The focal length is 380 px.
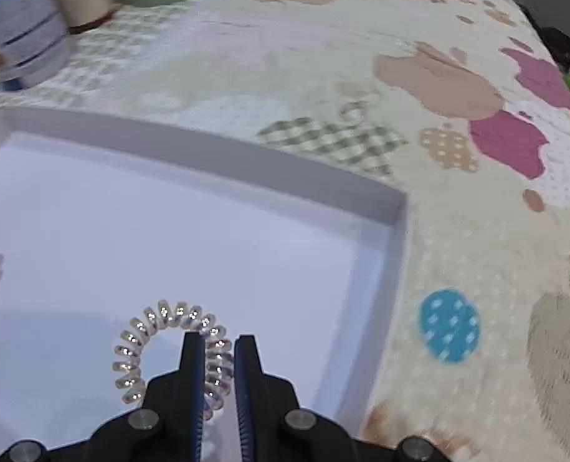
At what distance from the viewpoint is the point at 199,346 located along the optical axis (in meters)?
0.104

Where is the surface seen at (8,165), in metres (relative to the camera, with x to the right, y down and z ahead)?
(-0.226, -0.058, 0.253)

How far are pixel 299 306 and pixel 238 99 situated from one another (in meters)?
0.177

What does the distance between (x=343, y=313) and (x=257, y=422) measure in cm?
12.6

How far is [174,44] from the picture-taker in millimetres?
342

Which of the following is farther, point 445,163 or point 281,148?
point 445,163

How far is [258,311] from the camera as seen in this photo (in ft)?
0.633

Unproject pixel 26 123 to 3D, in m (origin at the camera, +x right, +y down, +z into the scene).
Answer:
(-0.217, -0.097, 0.263)

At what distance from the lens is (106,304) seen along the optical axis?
0.628ft

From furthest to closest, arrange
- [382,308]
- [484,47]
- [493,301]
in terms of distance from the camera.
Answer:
[484,47] > [493,301] > [382,308]

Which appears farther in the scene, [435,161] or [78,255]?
[435,161]

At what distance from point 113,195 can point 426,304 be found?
0.205m

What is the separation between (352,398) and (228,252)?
0.104m

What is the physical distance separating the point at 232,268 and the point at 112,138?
134 mm

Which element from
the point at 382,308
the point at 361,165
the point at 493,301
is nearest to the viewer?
the point at 382,308

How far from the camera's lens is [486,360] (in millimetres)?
182

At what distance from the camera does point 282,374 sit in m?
0.176

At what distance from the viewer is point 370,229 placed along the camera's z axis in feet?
0.729

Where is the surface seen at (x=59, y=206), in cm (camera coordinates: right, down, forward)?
(-15.3, -1.9, 22.8)

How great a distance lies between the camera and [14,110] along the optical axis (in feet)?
0.835

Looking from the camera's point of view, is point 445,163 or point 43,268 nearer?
point 43,268

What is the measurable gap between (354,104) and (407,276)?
14.7 cm

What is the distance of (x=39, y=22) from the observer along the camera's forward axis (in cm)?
28.2
